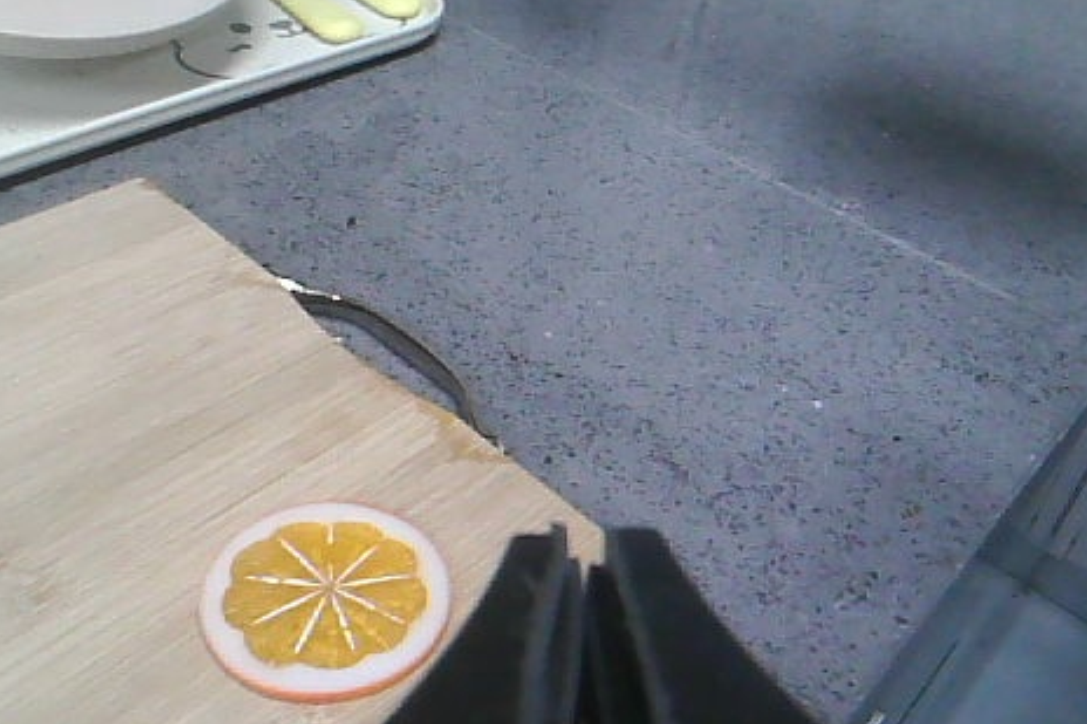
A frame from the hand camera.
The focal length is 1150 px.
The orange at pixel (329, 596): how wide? 2.2 inches
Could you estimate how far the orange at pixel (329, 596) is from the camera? 10.8 inches
